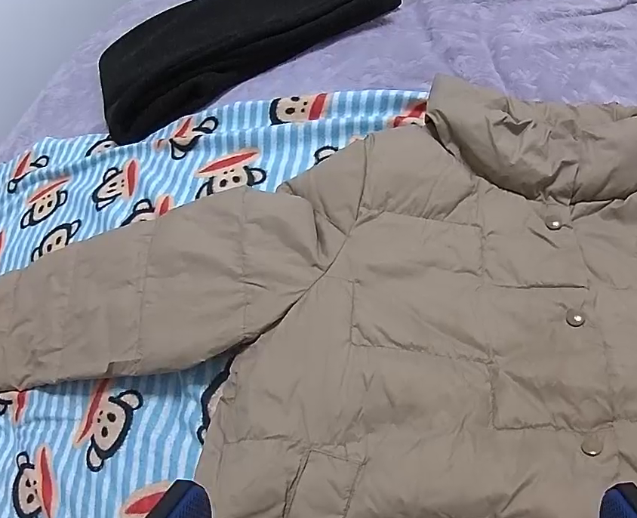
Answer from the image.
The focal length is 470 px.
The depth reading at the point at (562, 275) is 34.5 centimeters.
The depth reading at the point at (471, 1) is 66.7 centimeters.
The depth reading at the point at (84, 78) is 75.3 centimeters.
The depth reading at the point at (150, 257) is 42.1 centimeters.
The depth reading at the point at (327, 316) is 34.8 centimeters.
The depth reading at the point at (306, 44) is 64.3 centimeters.
